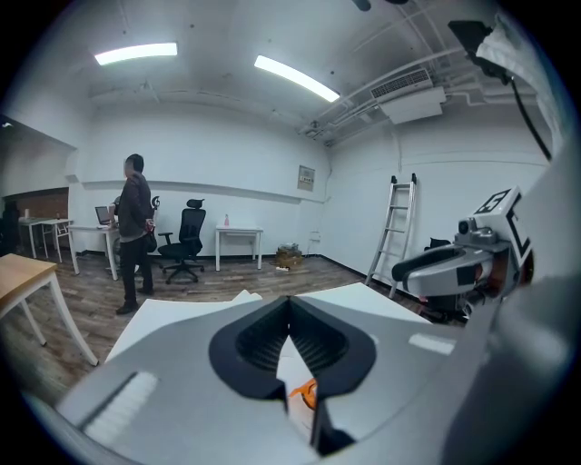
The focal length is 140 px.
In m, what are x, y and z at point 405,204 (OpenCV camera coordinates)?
(1.703, -0.374, 1.608)

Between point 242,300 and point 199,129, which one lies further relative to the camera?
point 199,129

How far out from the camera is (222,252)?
7.834 ft

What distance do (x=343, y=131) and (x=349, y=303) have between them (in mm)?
3258

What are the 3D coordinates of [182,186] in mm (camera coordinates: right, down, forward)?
(-1745, -732, 1898)

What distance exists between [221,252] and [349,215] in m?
2.534

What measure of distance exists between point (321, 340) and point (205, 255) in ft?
8.800

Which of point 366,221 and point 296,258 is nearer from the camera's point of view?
point 366,221

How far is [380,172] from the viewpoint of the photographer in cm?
193.4

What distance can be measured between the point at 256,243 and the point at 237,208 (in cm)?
76.6

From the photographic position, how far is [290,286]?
1.813 metres

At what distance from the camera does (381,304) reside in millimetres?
420

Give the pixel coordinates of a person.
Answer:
(134, 232)

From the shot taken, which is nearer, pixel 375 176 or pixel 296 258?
pixel 375 176

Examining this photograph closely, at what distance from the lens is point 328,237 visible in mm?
3015

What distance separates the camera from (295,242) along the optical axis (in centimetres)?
301.9

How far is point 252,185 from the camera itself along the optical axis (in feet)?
7.779

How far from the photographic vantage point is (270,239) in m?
2.756
